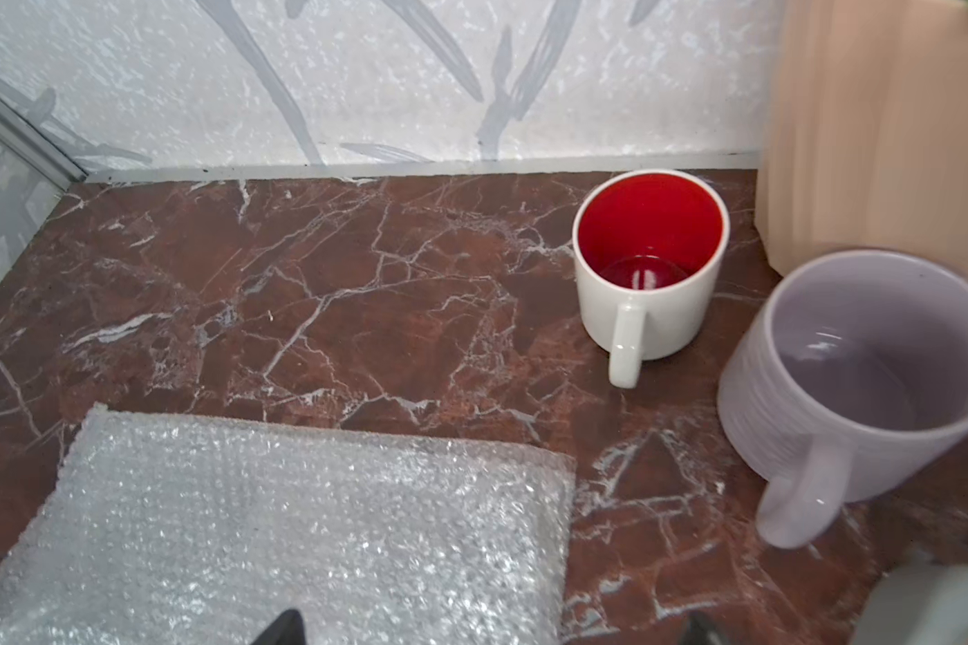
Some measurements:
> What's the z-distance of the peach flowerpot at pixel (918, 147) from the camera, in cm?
18.5
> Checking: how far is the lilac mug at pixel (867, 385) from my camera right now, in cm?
27.8
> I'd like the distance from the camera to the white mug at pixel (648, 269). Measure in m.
0.333
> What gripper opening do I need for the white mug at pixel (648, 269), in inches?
2.9
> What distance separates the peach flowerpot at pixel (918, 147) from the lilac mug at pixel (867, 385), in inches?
5.6
